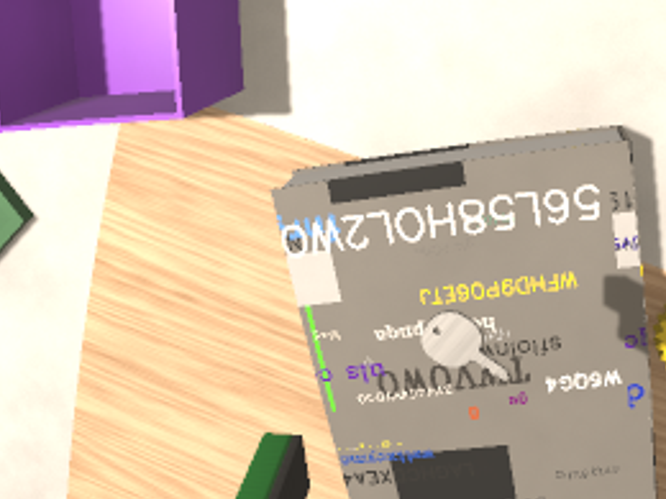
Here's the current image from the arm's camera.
Operator: Give me the range from the camera to the key at (457, 341). Roughly is fine. Spell it out.
Robot: Three hundred fifty-nine millimetres
Operator: Camera-to-book at (539, 313) range? Roughly is fine. Spell it out.
Robot: Three hundred fifty millimetres
Operator: How far is point (503, 277) from where the picture was taken? Roughly is fine. Spell it out.
Robot: Three hundred forty-eight millimetres
Operator: Roughly how far is the bin at (111, 1) from the key at (457, 341) in the actual scene? Roughly is fine. Spell it out.
Robot: Two hundred thirty millimetres
